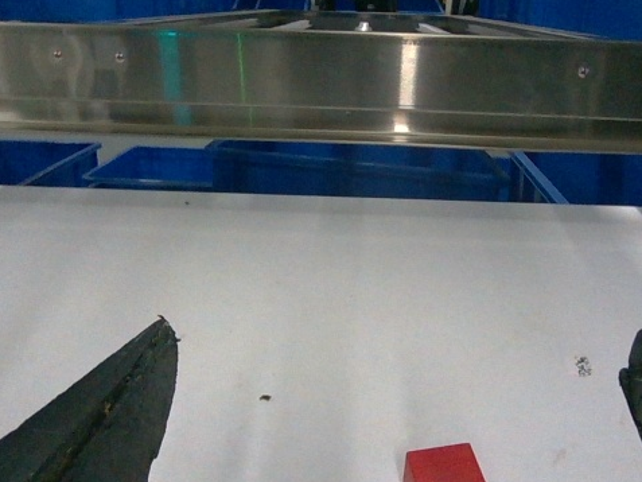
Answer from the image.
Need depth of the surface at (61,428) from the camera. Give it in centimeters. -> 7.4 cm
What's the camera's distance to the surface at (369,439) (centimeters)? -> 33.0 cm
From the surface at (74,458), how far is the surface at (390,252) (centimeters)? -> 43.6 cm
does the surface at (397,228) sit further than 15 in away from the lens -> yes
